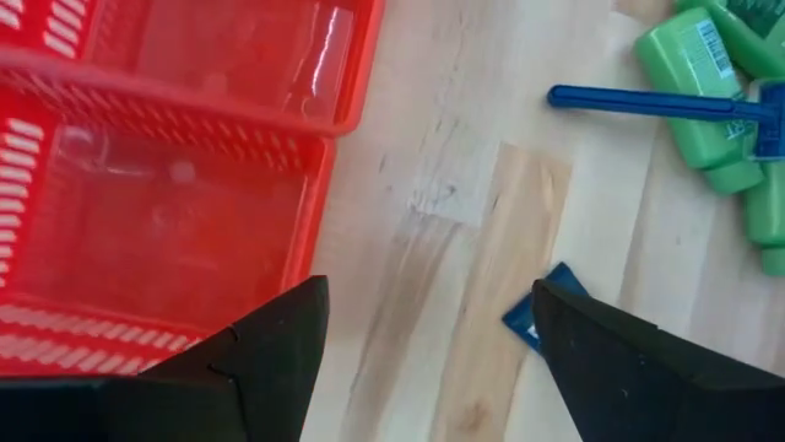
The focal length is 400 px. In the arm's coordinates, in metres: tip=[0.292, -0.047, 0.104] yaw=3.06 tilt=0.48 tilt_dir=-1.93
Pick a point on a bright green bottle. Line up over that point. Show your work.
Bright green bottle: pixel (753, 34)
Spot straight below the gripper: (385, 282)
Gap right in the picture ≈ 0.198 m
Gap up in the picture ≈ 0.135 m
Picture right, in the arm's axes = (cos(yaw), sin(yaw)) = (cos(3.06), sin(3.06)) = (-0.997, 0.082)
Picture up, in the arm's axes = (-sin(yaw), cos(yaw)) = (-0.082, -0.997)
Move = gap right × picture right + gap up × picture up = 0.198 × (-0.997, 0.082) + 0.135 × (-0.082, -0.997) = (-0.208, -0.118) m
Goal = tip + move = (0.292, -0.047) + (-0.208, -0.118) = (0.084, -0.165) m
Length of the move = √((-0.208)² + (-0.118)²) = 0.239 m
Lined up before moving (within 0.02 m)? 0.239 ≥ 0.02, so no
